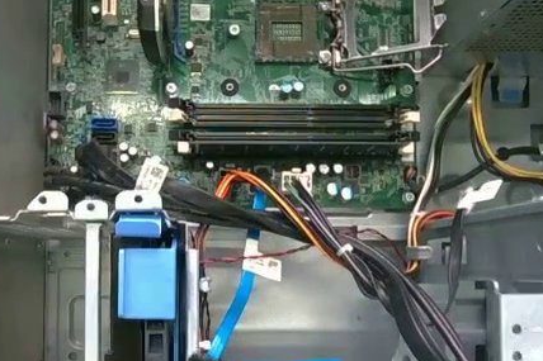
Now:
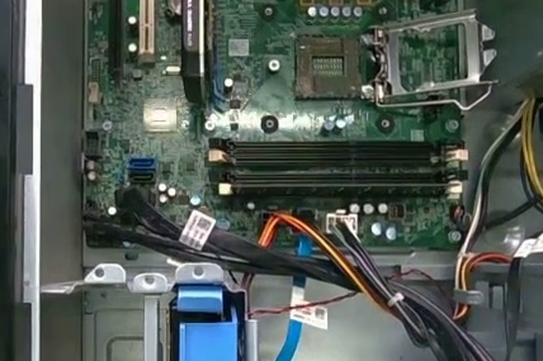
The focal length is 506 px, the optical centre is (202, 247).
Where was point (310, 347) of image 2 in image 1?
[269, 305]
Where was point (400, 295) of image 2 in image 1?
[349, 246]
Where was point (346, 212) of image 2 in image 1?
[302, 170]
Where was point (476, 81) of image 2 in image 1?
[427, 45]
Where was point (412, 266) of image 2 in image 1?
[368, 226]
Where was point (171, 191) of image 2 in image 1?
[132, 151]
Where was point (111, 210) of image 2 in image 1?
[73, 169]
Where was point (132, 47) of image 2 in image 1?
[95, 9]
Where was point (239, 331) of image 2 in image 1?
[178, 257]
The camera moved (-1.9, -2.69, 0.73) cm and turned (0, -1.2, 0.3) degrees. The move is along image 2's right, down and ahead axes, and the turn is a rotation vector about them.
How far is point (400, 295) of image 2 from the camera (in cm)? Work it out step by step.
Match in image 1: (349, 246)
Lens distortion: small
Corrected for the turn = (349, 246) rotated by (0, 1.2, -0.3) degrees = (361, 245)
Shift in y = 245 - 295 = -50 px
Pixels from centre = 245 - 247 = -2 px
Depth = (focal length × move down - pixels from centre × move ahead) / shift = (506 × (-2.69) - (-2) × 0.73) / (-50) = (-1361.14 - (-1.46)) / (-50) = -1359.68 / (-50) = 27.2 cm
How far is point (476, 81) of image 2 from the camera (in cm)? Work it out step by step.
Match in image 1: (427, 45)
Lens distortion: small
Corrected for the turn = (427, 45) rotated by (0, 1.2, -0.3) degrees = (439, 42)
Shift in y = 42 - 81 = -39 px
Pixels from centre = 42 - 247 = -205 px
Depth = (focal length × move down - pixels from centre × move ahead) / shift = (506 × (-2.69) - (-205) × 0.73) / (-39) = (-1361.14 - (-149.65)) / (-39) = -1211.49 / (-39) = 31.1 cm
